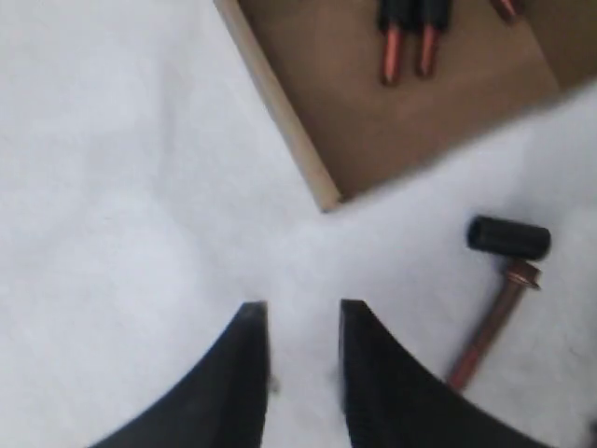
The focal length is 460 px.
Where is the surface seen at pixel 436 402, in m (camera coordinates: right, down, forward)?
(0.021, 0.030, 0.071)

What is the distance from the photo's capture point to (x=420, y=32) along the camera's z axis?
0.845 feet

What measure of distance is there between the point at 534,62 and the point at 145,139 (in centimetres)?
21.7

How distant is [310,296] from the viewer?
9.31 inches

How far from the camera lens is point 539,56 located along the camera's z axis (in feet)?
0.847

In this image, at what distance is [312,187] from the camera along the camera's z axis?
0.227m

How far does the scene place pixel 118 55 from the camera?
254mm

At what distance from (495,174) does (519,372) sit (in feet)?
0.336

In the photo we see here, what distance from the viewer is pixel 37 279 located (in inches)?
9.21

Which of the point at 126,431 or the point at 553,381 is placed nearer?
the point at 126,431

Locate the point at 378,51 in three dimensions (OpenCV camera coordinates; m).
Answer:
(0.044, -0.084, 0.256)

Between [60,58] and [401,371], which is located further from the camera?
[60,58]

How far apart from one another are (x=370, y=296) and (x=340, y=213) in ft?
0.150

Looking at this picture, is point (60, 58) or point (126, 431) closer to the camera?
point (126, 431)

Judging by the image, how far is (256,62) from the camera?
8.03 inches

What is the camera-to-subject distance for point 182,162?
0.245m

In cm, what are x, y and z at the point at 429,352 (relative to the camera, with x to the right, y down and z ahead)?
(6.6, 7.5, 23.4)

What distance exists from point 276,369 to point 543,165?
0.579ft

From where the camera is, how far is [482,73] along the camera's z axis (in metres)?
0.256

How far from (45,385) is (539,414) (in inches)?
9.61

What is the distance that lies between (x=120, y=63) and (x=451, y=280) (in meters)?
0.212
